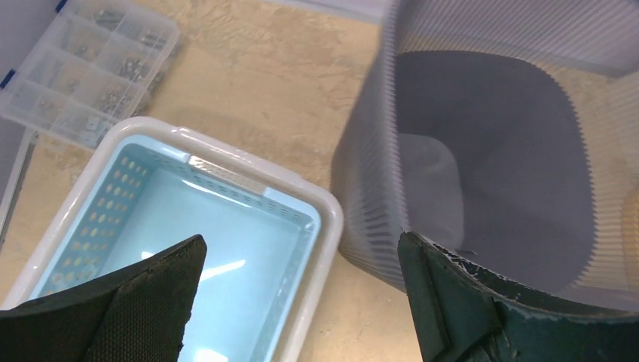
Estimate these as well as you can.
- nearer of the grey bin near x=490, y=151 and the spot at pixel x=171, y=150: The spot at pixel x=171, y=150
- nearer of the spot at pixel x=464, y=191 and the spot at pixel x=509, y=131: The spot at pixel x=509, y=131
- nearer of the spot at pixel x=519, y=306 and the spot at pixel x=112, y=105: The spot at pixel x=519, y=306
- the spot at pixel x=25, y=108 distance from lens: 383 millimeters
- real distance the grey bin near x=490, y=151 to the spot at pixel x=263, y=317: 346 millimeters
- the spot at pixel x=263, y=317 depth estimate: 383 millimeters
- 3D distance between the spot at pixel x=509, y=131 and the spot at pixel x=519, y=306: 351 millimeters
